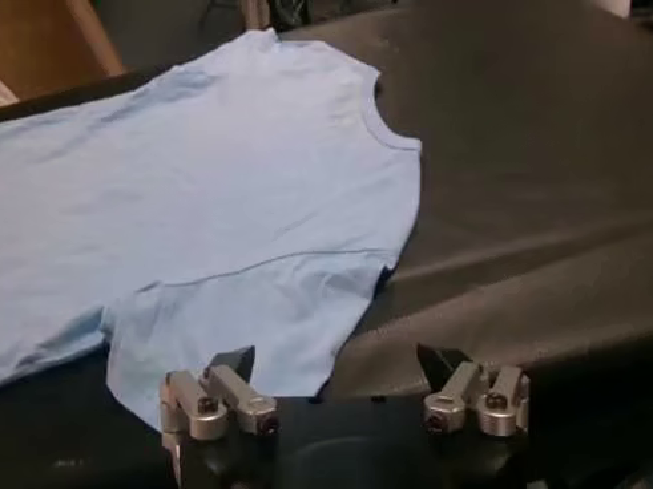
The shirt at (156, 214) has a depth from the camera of 14.4 in.
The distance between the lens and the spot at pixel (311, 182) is 14.5 in.
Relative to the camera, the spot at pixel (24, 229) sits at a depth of 14.5 in.
